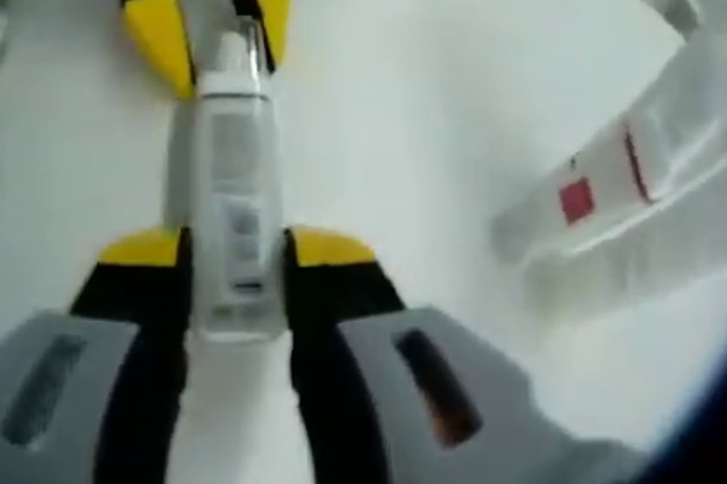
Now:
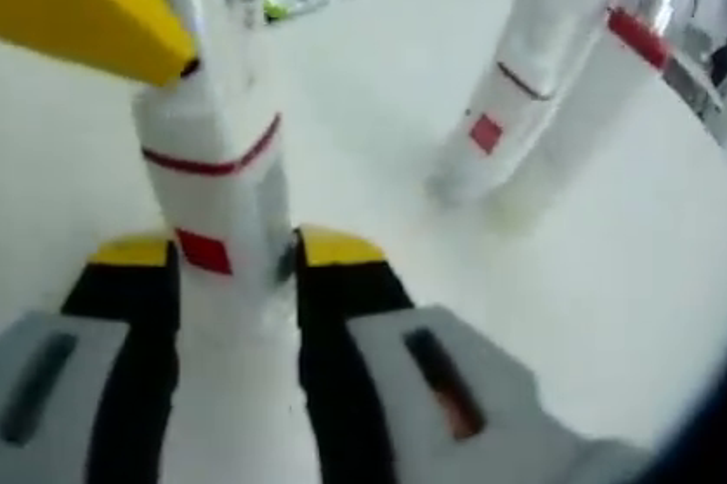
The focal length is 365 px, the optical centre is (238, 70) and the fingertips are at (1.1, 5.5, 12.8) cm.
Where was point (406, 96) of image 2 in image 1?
[523, 110]
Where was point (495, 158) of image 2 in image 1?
[571, 231]
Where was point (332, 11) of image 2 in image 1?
out of view
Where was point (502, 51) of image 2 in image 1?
[635, 116]
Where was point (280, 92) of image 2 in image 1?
[397, 50]
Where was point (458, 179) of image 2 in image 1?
[527, 235]
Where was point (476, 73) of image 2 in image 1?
[600, 123]
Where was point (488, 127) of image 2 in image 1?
[582, 196]
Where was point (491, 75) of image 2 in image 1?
[614, 138]
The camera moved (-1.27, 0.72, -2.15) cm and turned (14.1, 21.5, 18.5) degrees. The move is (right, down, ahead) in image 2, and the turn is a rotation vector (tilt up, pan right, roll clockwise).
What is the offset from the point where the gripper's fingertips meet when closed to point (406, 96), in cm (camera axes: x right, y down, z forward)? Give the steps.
In image 1: (523, 110)
Lens distortion: too large to triangulate
Depth ~ 24.6 cm
Right of the camera ~ 12.3 cm
Down from the camera ~ 1.9 cm
Offset = (right, down, depth) - fingertips = (12.3, 1.9, 24.6) - (1.1, 5.5, 12.8) = (11.2, -3.6, 11.8) cm
Between the fingers? no
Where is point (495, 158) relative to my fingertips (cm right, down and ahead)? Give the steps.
In image 1: (571, 231)
Lens distortion: too large to triangulate
Depth ~ 13.4 cm
Right of the camera ~ 11.8 cm
Down from the camera ~ 4.1 cm
Offset = (right, down, depth) - fingertips = (11.8, 4.1, 13.4) - (1.1, 5.5, 12.8) = (10.7, -1.4, 0.6) cm
Between the fingers? no
